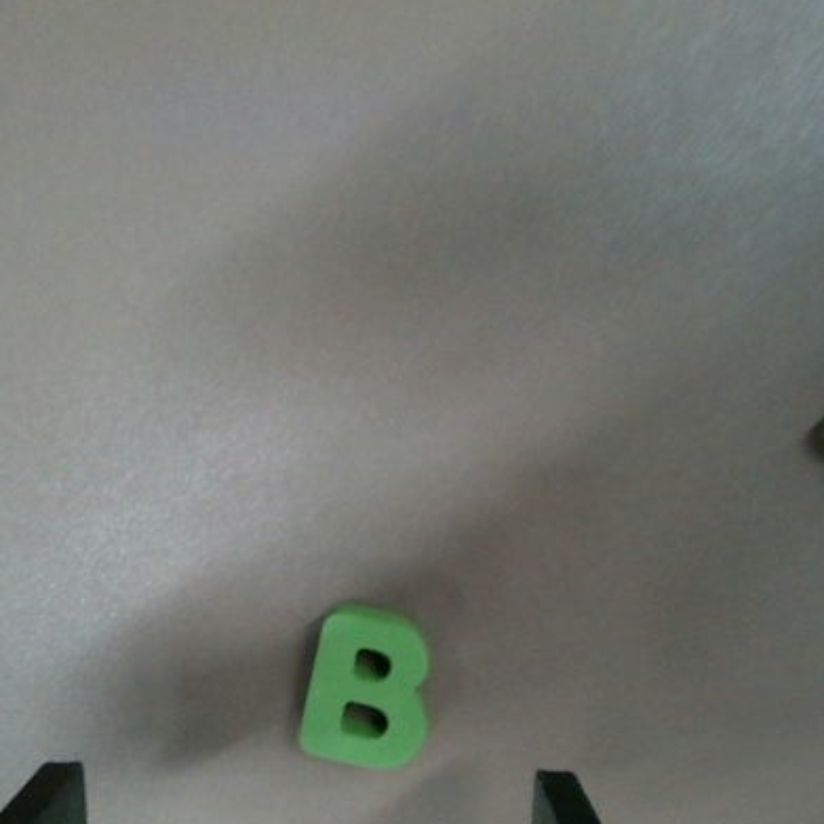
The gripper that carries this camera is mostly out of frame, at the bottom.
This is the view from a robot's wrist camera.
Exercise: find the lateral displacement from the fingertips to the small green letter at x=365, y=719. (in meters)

right 0.011 m

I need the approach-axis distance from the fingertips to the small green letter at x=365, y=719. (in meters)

0.008 m

